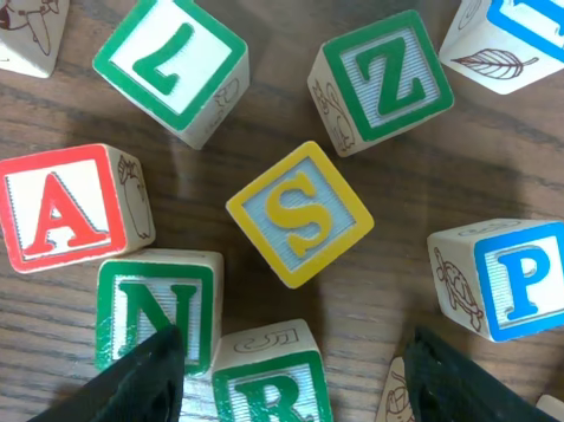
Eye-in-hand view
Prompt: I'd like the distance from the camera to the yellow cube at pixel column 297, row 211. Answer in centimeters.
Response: Close to 10.3 cm.

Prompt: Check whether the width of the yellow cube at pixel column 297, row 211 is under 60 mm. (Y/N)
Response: Y.

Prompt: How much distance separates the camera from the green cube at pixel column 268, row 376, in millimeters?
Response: Approximately 103 mm.

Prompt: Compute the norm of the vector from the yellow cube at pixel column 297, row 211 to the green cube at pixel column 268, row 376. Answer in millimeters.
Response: About 45 mm apart.

